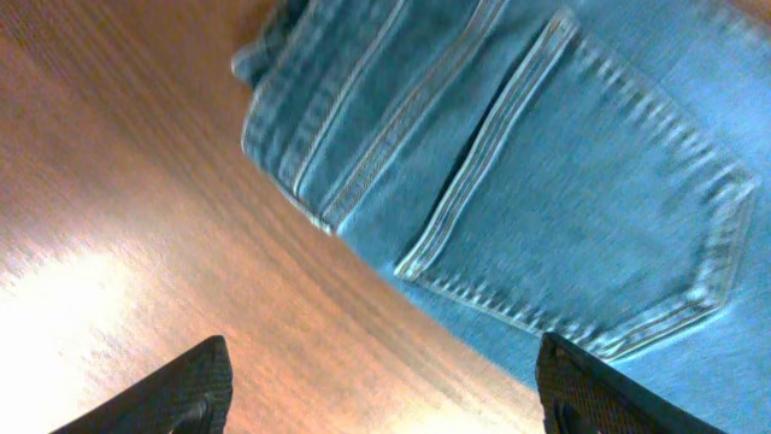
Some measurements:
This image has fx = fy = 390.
The jeans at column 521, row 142, left of the hand or right of it?
right
Is the jeans beyond where the jaws end up after a 7.3 cm advance along their pointing direction? Return a boolean.
true
